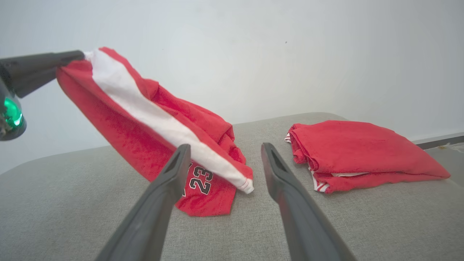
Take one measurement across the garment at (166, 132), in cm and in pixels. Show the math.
True size ~ 26.1 cm
Edge pixels: (85, 59), (234, 193)
Size in pixels = sqrt((234 - 85)**2 + (193 - 59)**2) = 200 px
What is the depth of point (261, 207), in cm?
24.7
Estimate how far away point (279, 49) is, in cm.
58.6
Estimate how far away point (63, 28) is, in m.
0.530
